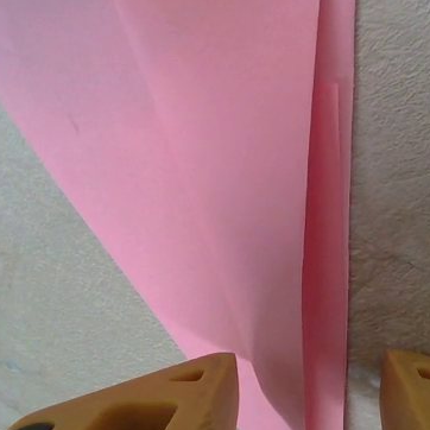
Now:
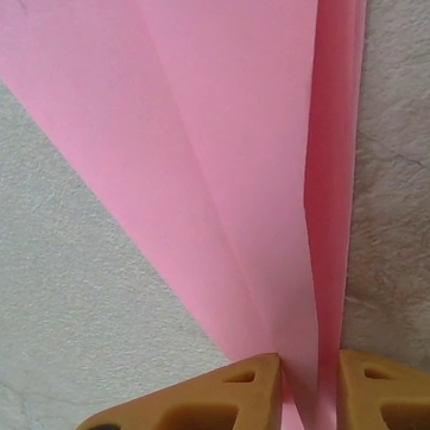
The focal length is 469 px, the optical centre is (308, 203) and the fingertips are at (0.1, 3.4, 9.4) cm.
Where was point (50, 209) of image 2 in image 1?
[99, 291]
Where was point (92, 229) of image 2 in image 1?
[134, 309]
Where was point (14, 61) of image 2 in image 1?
[70, 169]
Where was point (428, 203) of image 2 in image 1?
[420, 298]
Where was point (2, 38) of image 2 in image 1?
[61, 151]
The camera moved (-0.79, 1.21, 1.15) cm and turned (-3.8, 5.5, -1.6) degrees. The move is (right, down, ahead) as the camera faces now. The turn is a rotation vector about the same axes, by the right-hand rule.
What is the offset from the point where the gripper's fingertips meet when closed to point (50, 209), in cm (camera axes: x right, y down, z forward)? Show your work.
Same point in image 1: (99, 291)
Lens distortion: small
Corrected for the turn = (99, 291) rotated by (3.8, -5.5, 1.6) degrees = (43, 256)
Shift in y = 256 − 209 = 47 px
Pixels from centre = 256 − 203 = 53 px
Depth = (focal length × move down − pixels from centre × move ahead) / shift = (469 × 1.21 − 53 × 1.15) / 47 = (567.49 − 60.95) / 47 = 506.54 / 47 = 10.8 cm
Right of the camera = (x − centre x) × depth / focal length = (50 − 308) × 10.8 / 469 = -5.9 cm
Down from the camera = (y − centre y) × depth / focal length = (209 − 203) × 10.8 / 469 = 0.1 cm
From the fingertips = (right, down, depth) − fingertips = (-5.9, 0.1, 10.8) − (0.1, 3.4, 9.4) = (-6.0, -3.3, 1.4) cm
Between the fingers? no
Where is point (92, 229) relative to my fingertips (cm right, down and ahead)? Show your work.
Same point in image 1: (134, 309)
Lens distortion: small
Corrected for the turn = (134, 309) rotated by (3.8, -5.5, 1.6) degrees = (81, 275)
Shift in y = 275 − 229 = 46 px
Pixels from centre = 275 − 203 = 72 px
Depth = (focal length × move down − pixels from centre × move ahead) / shift = (469 × 1.21 − 72 × 1.15) / 46 = (567.49 − 82.8) / 46 = 484.69 / 46 = 10.5 cm
Right of the camera = (x − centre x) × depth / focal length = (92 − 308) × 10.5 / 469 = -4.8 cm
Down from the camera = (y − centre y) × depth / focal length = (229 − 203) × 10.5 / 469 = 0.6 cm
From the fingertips = (right, down, depth) − fingertips = (-4.8, 0.6, 10.5) − (0.1, 3.4, 9.4) = (-4.9, -2.8, 1.1) cm
Between the fingers? no
